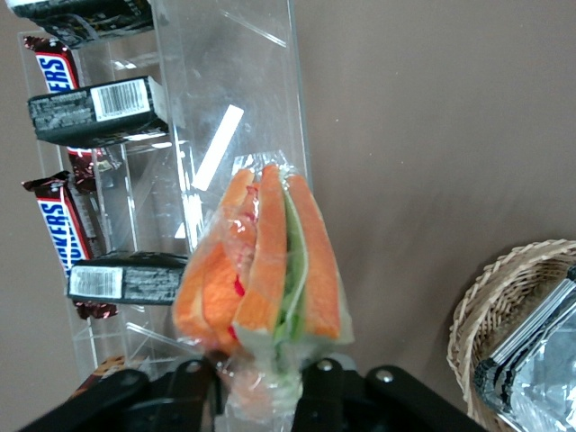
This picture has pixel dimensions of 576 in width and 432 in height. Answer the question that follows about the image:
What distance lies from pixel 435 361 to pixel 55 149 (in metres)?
0.449

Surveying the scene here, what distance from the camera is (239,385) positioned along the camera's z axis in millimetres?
117

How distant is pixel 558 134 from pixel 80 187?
461 millimetres

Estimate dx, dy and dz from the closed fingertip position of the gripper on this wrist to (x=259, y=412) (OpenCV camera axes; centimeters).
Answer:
(-0.2, 1.7, -3.2)

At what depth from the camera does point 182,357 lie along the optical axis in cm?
11.3

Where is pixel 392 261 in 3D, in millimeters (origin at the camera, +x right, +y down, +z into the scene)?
(103, 46, 355)

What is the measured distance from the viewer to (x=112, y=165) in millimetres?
317

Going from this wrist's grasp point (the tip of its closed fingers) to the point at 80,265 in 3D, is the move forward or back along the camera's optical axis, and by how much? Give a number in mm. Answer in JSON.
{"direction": "forward", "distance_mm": 60}

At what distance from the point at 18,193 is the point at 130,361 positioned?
206 mm

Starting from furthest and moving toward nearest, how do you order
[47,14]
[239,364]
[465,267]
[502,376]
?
[465,267] > [502,376] > [47,14] > [239,364]

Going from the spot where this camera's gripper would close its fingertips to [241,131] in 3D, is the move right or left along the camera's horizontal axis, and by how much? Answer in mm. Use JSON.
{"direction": "left", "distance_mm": 20}

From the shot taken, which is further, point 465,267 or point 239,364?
point 465,267

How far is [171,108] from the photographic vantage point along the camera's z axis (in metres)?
0.202

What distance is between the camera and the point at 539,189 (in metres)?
0.347

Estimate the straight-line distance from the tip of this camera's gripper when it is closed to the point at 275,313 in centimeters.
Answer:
5.8

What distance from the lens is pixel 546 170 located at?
34.5cm

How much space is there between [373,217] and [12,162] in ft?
1.214

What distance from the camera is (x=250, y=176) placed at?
0.176m

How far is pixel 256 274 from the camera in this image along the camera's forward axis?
0.367 ft

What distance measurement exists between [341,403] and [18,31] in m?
0.436

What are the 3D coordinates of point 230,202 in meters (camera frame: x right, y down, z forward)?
(-0.026, -0.006, 0.150)

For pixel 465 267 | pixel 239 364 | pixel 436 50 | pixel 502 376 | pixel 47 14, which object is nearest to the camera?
pixel 239 364

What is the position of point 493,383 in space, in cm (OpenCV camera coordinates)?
(17.3, 14.4, 29.4)

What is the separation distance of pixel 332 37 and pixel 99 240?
297 millimetres

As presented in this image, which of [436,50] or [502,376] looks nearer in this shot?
[502,376]

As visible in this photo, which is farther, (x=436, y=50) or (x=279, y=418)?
(x=436, y=50)

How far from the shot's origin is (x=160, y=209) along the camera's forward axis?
345mm
